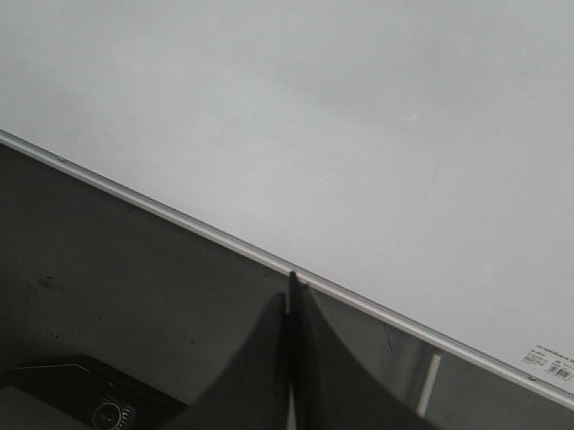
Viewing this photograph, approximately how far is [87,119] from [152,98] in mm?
84

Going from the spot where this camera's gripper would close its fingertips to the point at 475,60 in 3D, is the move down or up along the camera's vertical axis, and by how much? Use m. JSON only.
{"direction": "up", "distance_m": 0.129}

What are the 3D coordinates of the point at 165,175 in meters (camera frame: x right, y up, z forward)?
(-0.120, 0.030, 0.446)

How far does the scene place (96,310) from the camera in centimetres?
107.9

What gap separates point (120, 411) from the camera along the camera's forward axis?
82.7cm

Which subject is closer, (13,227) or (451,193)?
(451,193)

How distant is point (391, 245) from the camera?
402 millimetres

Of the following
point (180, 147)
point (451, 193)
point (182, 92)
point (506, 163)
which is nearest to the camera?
point (506, 163)

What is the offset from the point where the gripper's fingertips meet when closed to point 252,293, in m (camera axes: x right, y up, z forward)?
(-0.084, -0.194, 1.007)

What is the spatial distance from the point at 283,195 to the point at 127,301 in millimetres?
820

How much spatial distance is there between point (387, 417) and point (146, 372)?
3.559 feet

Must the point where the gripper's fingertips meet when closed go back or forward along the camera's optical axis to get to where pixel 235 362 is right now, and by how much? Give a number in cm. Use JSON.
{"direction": "back", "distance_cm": 3.7}

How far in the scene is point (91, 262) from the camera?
112.5cm

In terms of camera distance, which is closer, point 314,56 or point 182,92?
point 314,56

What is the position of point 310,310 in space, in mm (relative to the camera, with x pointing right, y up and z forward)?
(6, -24, 99)

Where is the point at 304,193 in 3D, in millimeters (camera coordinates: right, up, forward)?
(18, 10, 405)

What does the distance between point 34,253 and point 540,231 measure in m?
1.14

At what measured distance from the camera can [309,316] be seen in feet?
0.32

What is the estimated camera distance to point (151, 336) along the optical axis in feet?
3.49

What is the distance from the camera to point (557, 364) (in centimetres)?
41.0

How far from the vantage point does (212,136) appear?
405 millimetres

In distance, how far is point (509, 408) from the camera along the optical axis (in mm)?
1027

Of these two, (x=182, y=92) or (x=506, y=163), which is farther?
(x=182, y=92)

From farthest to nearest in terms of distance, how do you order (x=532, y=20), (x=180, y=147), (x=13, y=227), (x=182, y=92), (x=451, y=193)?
(x=13, y=227)
(x=180, y=147)
(x=182, y=92)
(x=451, y=193)
(x=532, y=20)

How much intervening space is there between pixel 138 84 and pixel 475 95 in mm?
282

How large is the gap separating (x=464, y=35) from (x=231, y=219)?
0.863 ft

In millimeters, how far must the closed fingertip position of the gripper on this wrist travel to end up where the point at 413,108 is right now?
256
